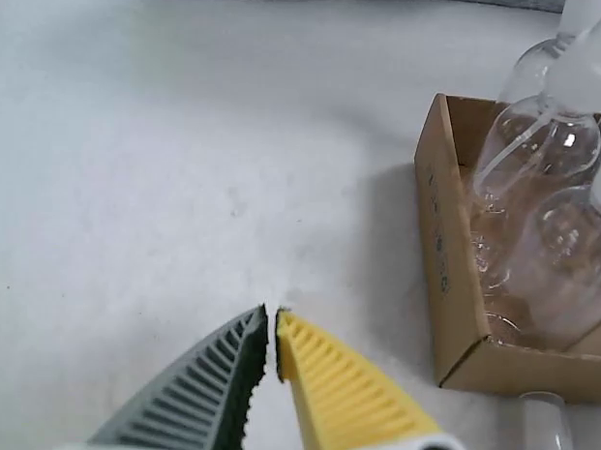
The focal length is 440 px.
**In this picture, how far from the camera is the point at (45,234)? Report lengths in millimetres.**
254 millimetres

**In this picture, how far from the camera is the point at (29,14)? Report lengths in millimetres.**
404 millimetres

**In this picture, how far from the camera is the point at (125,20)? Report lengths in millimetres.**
406 millimetres

